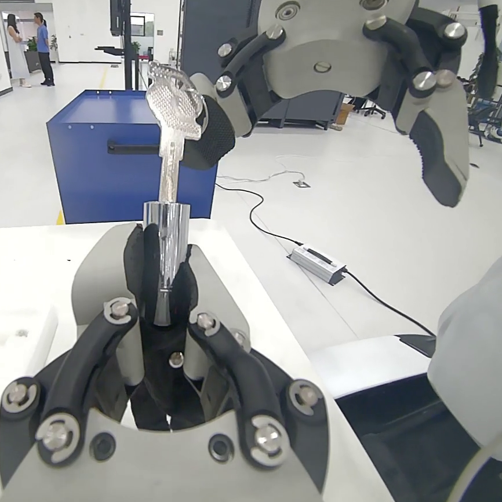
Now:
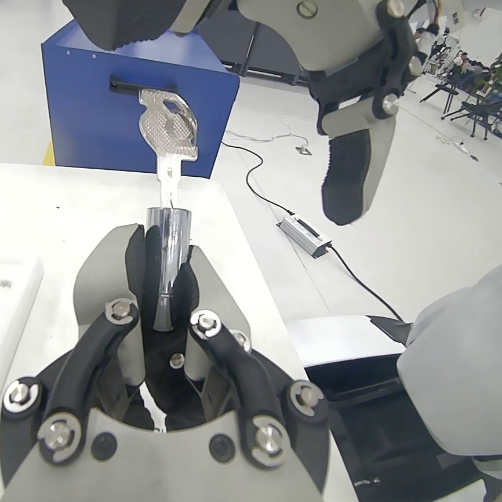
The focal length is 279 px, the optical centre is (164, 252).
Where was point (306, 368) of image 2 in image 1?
[339, 398]
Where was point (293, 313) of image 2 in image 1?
[318, 344]
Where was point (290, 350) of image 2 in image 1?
[312, 374]
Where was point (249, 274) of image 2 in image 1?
[258, 301]
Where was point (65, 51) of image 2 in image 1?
[67, 126]
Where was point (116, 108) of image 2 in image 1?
[116, 167]
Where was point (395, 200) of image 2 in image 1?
[402, 218]
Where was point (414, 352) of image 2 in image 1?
[441, 358]
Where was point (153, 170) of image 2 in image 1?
hidden
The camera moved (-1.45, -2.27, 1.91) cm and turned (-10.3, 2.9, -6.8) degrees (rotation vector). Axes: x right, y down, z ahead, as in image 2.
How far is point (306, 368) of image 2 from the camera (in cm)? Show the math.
Same point in image 1: (339, 398)
Lens distortion: too large to triangulate
Depth by eye ≈ 64.4 cm
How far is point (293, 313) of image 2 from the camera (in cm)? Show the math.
Same point in image 1: (318, 344)
Lens distortion: small
With the camera's turn undone = (318, 344) rotated by (10.3, -2.9, 6.8) degrees = (285, 305)
Parallax in x = 285 − 293 = -8 px, too small to triangulate
Depth by eye ≈ 122.7 cm
